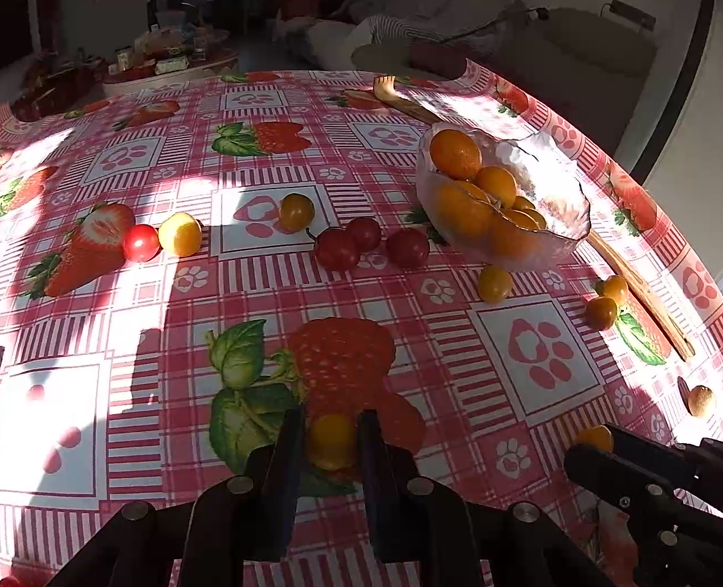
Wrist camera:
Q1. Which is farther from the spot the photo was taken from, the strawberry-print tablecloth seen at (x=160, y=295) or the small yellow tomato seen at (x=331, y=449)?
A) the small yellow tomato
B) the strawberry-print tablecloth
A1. B) the strawberry-print tablecloth

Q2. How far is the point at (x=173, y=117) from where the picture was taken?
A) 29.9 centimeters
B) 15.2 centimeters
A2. A) 29.9 centimeters

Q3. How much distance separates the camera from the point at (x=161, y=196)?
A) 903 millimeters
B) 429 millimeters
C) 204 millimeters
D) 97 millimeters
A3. C) 204 millimeters

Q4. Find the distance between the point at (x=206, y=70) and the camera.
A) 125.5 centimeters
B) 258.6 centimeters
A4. A) 125.5 centimeters

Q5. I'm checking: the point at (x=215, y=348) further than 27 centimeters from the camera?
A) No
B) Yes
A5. A) No

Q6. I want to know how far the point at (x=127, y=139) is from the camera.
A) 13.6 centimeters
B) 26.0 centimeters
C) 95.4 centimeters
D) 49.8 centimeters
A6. B) 26.0 centimeters

